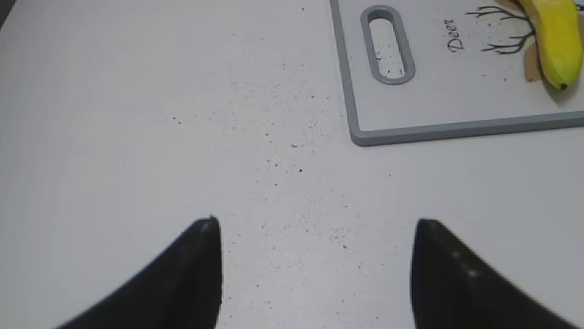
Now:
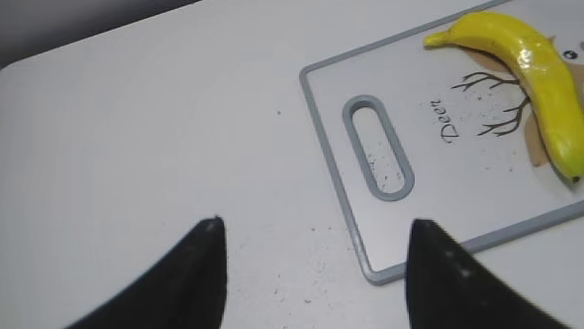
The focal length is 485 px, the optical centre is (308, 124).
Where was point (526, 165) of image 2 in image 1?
[520, 79]
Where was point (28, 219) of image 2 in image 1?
[49, 43]
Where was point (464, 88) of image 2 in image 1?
[477, 15]
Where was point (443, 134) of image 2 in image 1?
[450, 45]
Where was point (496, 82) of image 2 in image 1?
[507, 16]
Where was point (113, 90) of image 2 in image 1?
out of view
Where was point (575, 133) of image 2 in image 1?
[571, 50]
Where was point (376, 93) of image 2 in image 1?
[395, 6]
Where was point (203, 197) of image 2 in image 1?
[216, 56]
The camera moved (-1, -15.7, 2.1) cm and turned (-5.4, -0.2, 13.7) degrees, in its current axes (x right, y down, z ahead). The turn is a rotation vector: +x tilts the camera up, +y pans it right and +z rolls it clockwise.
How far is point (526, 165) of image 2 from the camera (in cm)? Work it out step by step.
In image 1: (520, 79)
Lens distortion: small
Corrected for the turn = (520, 79) rotated by (5.4, 0.2, -13.7) degrees = (503, -18)
Parallax in y = -18 - 165 = -183 px
Pixels from centre = -18 - 124 = -142 px
Depth = (focal length * move down - pixels from centre * move ahead) / parallax = (485 * (-15.7) - (-142) * 2.1) / (-183) = (-7614.5 - (-298.2)) / (-183) = -7316.3 / (-183) = 40.0 cm
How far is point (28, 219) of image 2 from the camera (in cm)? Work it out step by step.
In image 1: (49, 43)
Lens distortion: small
Corrected for the turn = (49, 43) rotated by (5.4, 0.2, -13.7) degrees = (30, 61)
Parallax in y = 61 - 219 = -158 px
Pixels from centre = 61 - 124 = -63 px
Depth = (focal length * move down - pixels from centre * move ahead) / parallax = (485 * (-15.7) - (-63) * 2.1) / (-158) = (-7614.5 - (-132.3)) / (-158) = -7482.2 / (-158) = 47.4 cm
